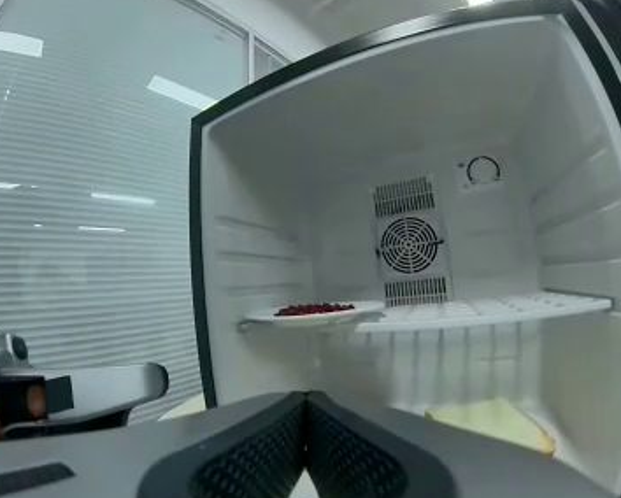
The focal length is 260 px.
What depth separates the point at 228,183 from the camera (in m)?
0.310

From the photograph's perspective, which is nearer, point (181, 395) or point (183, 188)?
point (181, 395)

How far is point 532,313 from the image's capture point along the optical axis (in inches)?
6.53

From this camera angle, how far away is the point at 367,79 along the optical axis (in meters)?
0.232

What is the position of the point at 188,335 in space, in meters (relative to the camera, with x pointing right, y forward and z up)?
(-0.412, 0.820, -0.289)

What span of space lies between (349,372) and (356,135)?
1.158ft

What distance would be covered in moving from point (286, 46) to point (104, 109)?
1292 millimetres

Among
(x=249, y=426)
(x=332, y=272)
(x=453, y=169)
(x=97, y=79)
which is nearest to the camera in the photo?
(x=249, y=426)

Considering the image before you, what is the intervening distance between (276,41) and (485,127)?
5.503 ft

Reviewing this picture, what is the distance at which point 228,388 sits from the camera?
26.1 cm

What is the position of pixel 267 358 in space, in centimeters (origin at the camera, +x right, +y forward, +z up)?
(-5.6, 32.3, -14.1)

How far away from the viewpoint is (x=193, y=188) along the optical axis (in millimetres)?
287

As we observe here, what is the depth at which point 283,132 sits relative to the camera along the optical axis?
1.015 feet

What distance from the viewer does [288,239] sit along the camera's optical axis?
41.1 centimetres

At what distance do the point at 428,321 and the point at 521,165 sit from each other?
26.9cm

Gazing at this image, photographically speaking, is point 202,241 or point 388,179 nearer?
point 202,241

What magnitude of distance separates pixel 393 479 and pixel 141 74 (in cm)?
124.4

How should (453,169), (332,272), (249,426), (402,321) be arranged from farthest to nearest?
(332,272), (453,169), (402,321), (249,426)

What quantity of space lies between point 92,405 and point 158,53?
1.283 metres

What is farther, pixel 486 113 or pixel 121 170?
pixel 121 170

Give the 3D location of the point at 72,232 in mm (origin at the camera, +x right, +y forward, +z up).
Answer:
(-672, 605, 56)

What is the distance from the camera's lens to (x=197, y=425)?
2.76 inches

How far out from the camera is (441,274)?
1.150 feet
